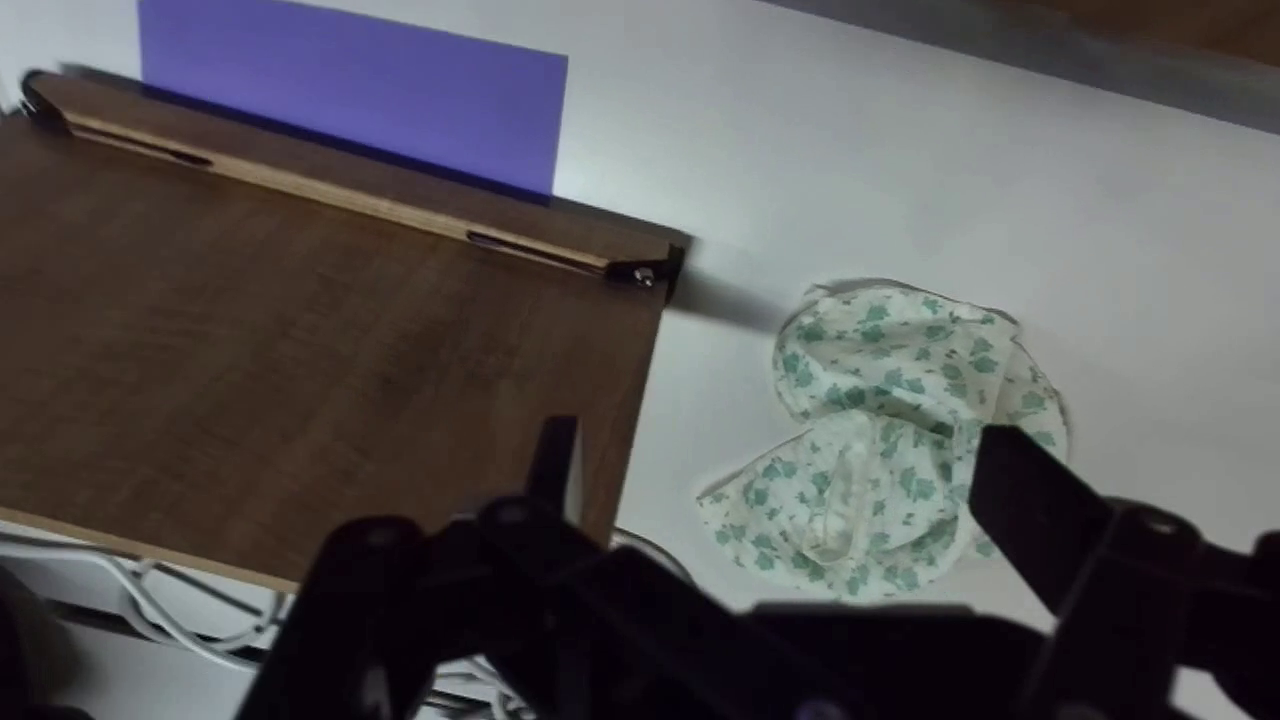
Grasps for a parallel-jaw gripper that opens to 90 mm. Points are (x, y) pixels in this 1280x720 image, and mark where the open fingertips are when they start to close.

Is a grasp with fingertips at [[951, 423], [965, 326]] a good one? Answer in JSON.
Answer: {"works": true}

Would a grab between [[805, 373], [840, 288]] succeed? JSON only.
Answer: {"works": false, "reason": "finger_hits_object"}

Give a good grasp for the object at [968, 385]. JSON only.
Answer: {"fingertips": [[908, 414], [941, 322]]}

